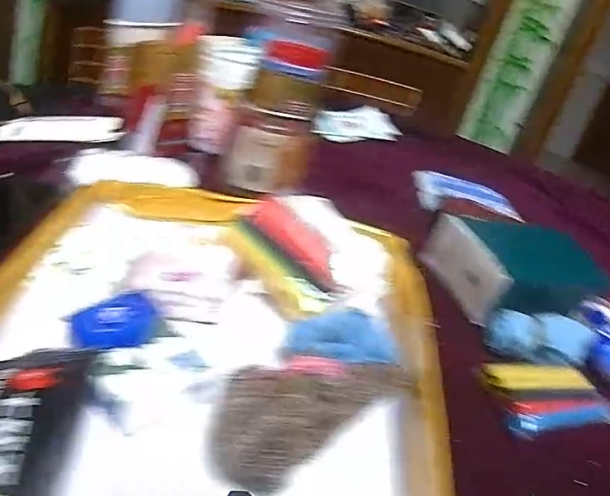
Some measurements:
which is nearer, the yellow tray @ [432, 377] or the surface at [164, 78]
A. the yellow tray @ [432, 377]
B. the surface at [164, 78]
A
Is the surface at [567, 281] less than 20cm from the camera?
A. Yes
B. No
B
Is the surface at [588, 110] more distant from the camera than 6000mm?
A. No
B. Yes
A
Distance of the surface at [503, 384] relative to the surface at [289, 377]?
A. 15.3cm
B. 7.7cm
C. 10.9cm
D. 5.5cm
A
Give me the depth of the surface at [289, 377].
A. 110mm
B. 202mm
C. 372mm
B
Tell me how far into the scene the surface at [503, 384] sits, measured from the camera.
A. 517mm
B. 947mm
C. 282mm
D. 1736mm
C
